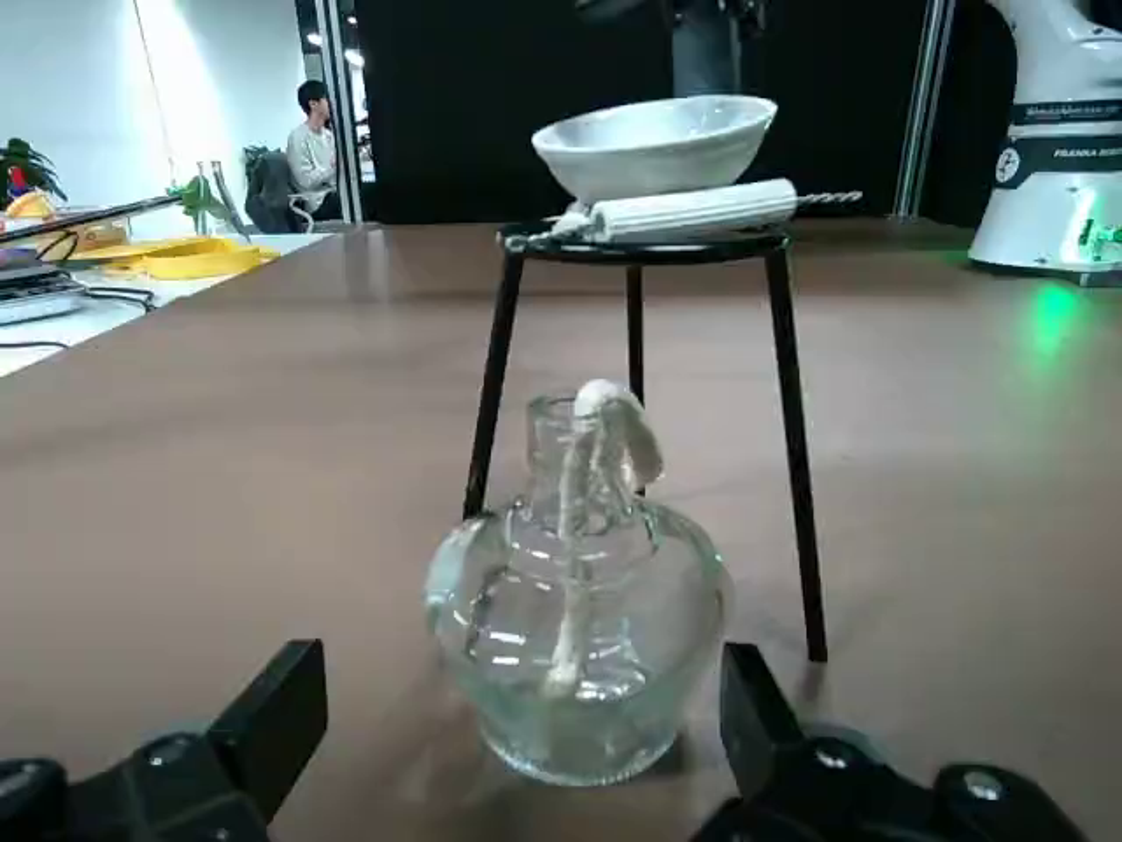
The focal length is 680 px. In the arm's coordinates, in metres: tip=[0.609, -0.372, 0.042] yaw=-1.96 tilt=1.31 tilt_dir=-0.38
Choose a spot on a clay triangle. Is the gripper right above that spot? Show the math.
Clay triangle: at (693, 211)
Going straight down, the gripper lands at: (528, 651)
Offset right in the picture ≈ 0.044 m
Offset up in the picture ≈ 0.055 m
Picture right, in the arm's axes = (cos(yaw), sin(yaw)) = (cos(-1.96), sin(-1.96)) = (-0.379, -0.925)
Picture up, in the arm's axes = (-sin(yaw), cos(yaw)) = (0.925, -0.379)
Move = offset right × picture right + offset up × picture up = 0.044 × (-0.379, -0.925) + 0.055 × (0.925, -0.379) = (0.034, -0.062) m
Goal = tip + move = (0.609, -0.372) + (0.034, -0.062) = (0.643, -0.434) m
Distance to move = √(0.034² + (-0.062)²) = 0.071 m
Lined up (within 0.02 m)? 0.071 ≥ 0.02, so no
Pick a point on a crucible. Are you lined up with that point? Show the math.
Crucible: at (653, 156)
Going straight down, the gripper lands at: (528, 651)
Offset right in the picture ≈ 0.033 m
Offset up in the picture ≈ 0.055 m
Picture right, in the arm's axes = (cos(yaw), sin(yaw)) = (cos(-1.96), sin(-1.96)) = (-0.379, -0.925)
Picture up, in the arm's axes = (-sin(yaw), cos(yaw)) = (0.925, -0.379)
Move = offset right × picture right + offset up × picture up = 0.033 × (-0.379, -0.925) + 0.055 × (0.925, -0.379) = (0.038, -0.051) m
Goal = tip + move = (0.609, -0.372) + (0.038, -0.051) = (0.647, -0.423) m
Distance to move = √(0.038² + (-0.051)²) = 0.064 m
Lined up (within 0.02 m)? 0.064 ≥ 0.02, so no
